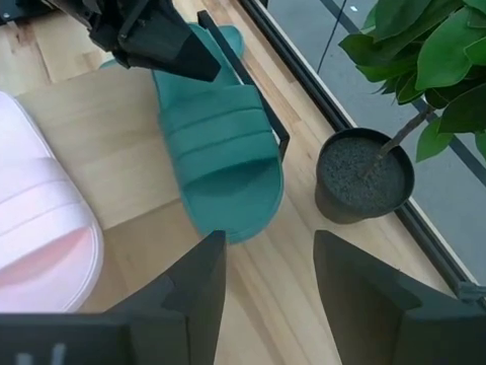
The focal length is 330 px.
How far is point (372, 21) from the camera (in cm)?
18.4
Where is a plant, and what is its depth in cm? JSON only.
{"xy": [470, 54], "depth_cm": 13.6}
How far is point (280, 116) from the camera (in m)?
0.57
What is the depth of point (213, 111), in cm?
29.6
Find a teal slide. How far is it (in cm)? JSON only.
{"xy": [213, 121], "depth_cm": 29.4}
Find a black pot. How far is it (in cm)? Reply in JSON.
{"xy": [345, 209], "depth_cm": 40.3}
